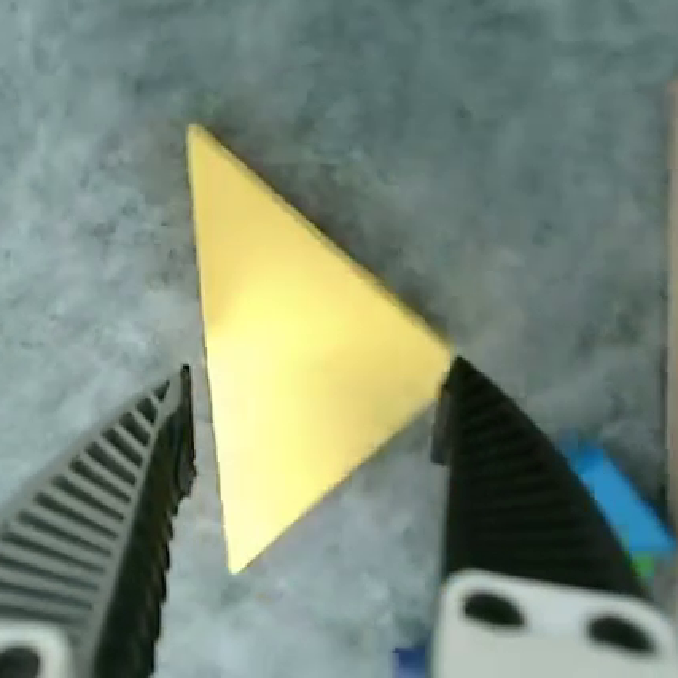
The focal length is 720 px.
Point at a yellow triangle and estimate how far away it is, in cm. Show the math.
Location: (323, 366)
Endpoints: (205, 349), (427, 327)
Span in the image = sqrt((427 - 205)^2 + (349 - 327)^2) = 223 px
True span: about 4.0 cm
Distance from the camera = focal length * true span / span in the image = 720 * 4.0 / 223 = 12.9 cm
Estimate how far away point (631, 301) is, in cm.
13.6
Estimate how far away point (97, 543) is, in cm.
8.7
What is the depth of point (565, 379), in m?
0.143
